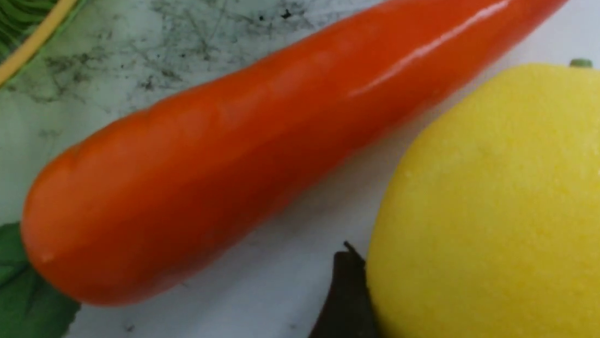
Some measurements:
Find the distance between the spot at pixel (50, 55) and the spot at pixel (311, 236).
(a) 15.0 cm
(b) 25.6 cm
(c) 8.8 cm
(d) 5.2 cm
c
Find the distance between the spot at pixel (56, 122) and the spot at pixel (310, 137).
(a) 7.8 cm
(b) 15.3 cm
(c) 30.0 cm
a
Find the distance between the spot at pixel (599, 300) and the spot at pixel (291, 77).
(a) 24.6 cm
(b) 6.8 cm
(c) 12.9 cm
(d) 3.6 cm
b
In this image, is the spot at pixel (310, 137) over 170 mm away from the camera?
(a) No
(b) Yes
a
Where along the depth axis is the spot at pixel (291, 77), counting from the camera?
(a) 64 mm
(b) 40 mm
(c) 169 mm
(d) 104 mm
d
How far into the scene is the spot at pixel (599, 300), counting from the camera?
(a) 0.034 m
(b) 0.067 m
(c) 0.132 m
b
